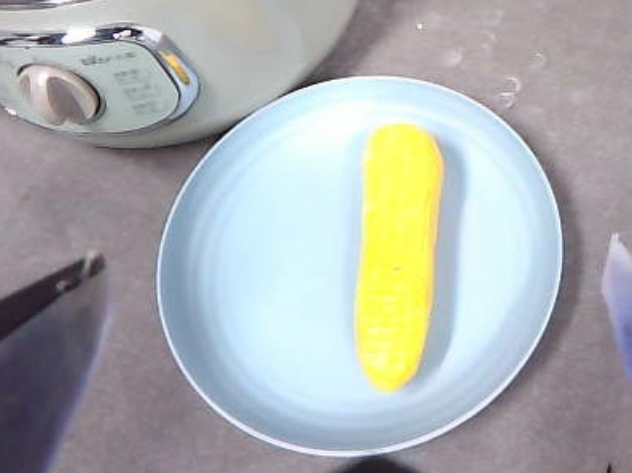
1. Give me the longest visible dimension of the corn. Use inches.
5.1 inches.
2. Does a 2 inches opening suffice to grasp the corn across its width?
Yes.
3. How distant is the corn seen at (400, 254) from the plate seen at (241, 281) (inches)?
3.7 inches.
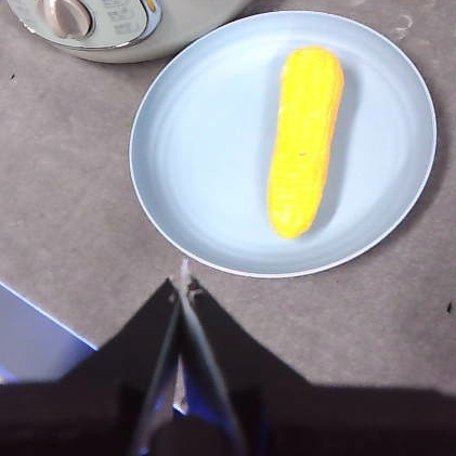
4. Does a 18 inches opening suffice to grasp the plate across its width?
Yes.
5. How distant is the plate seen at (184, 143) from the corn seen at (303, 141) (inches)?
3.8 inches.
